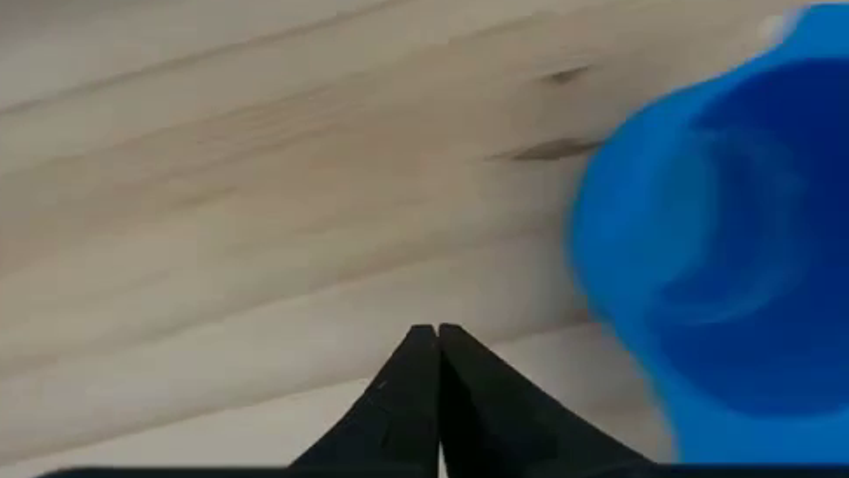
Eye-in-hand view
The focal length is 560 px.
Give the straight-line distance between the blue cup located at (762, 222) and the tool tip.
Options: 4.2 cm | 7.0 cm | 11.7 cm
11.7 cm
